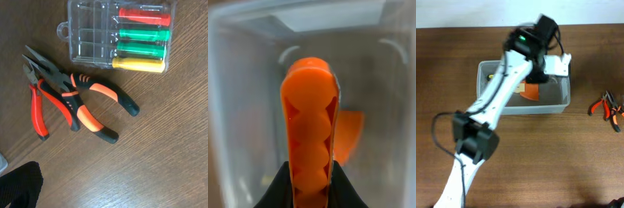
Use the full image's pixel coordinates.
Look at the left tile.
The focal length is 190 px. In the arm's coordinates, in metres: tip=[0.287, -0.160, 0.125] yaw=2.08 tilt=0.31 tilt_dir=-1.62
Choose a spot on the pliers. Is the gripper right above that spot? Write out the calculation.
Pliers: at (83, 112)
Going straight down, the gripper lands at: (162, 102)
Error right in the image: about -0.095 m
Error up in the image: about -0.017 m
Image right, in the arm's axes = (cos(yaw), sin(yaw)) = (cos(2.08), sin(2.08)) = (-0.487, 0.873)
Image up, in the arm's axes = (-sin(yaw), cos(yaw)) = (-0.873, -0.487)
Move = error right * image right + error up * image up = -0.095 * (-0.487, 0.873) + (-0.017) * (-0.873, -0.487) = (0.061, -0.075) m
Target = tip + move = (0.287, -0.160) + (0.061, -0.075) = (0.348, -0.235) m
Length of the move = sqrt(0.061^2 + (-0.075)^2) = 0.097 m
Lined up (within 0.02 m)? 0.097 >= 0.02, so no
